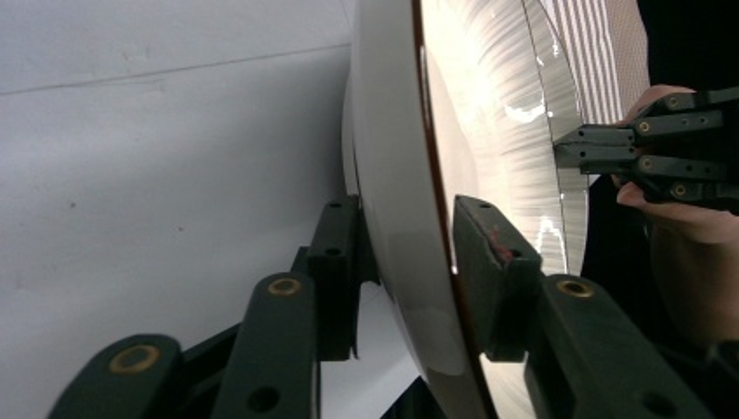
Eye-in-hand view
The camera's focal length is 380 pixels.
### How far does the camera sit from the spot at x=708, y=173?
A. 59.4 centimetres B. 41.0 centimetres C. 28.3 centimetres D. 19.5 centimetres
D. 19.5 centimetres

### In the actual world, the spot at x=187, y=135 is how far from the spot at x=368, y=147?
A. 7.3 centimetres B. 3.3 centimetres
A. 7.3 centimetres

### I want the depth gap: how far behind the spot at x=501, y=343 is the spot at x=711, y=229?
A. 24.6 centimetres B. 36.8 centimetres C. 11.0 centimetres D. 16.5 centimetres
D. 16.5 centimetres

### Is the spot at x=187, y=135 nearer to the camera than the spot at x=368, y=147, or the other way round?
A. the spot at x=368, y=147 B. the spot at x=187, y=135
A. the spot at x=368, y=147

